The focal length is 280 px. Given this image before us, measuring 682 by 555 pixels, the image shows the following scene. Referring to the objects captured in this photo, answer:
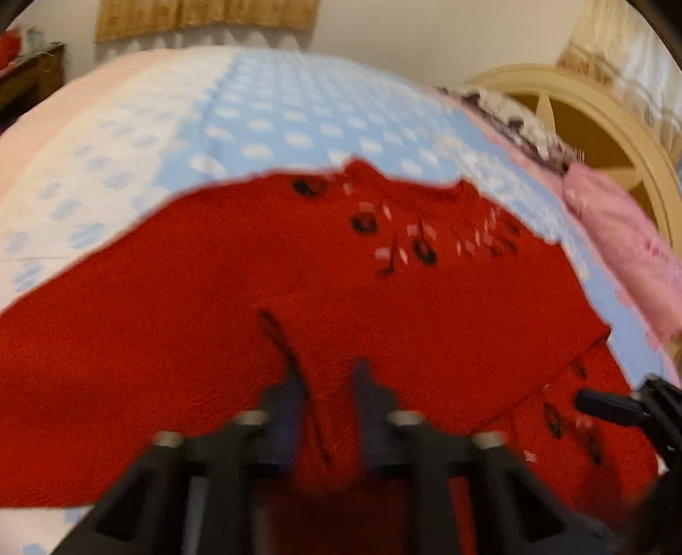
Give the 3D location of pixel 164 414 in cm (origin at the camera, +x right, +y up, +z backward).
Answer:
(-7.0, -5.4, -8.4)

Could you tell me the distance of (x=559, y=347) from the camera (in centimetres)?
16.8

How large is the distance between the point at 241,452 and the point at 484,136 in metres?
0.835

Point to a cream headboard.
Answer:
(610,106)

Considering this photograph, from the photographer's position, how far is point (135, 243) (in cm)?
13.1

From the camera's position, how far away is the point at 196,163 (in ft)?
0.654

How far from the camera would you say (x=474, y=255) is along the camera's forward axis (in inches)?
8.55

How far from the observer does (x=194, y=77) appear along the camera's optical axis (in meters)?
0.365

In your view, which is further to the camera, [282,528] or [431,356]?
[431,356]

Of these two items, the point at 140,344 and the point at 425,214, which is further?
the point at 425,214

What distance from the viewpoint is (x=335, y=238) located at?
0.178m

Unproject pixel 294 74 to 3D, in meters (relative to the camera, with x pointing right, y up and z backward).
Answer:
(-0.095, 0.449, -0.485)

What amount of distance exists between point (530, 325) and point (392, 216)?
140 mm

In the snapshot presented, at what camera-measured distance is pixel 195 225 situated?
0.151m

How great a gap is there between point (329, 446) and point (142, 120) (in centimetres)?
38.5

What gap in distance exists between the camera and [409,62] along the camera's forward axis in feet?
5.234

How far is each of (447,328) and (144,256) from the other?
0.180 metres

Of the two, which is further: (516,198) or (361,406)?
(516,198)
